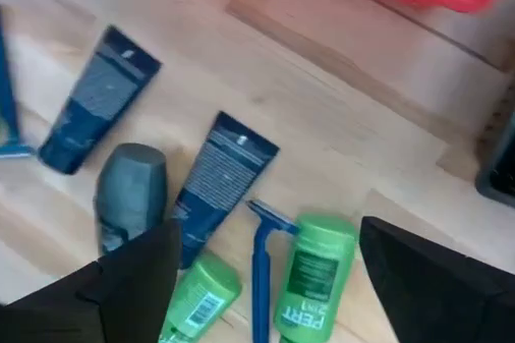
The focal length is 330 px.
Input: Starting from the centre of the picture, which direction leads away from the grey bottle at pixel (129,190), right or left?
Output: Right
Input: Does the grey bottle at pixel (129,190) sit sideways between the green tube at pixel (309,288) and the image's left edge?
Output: Yes
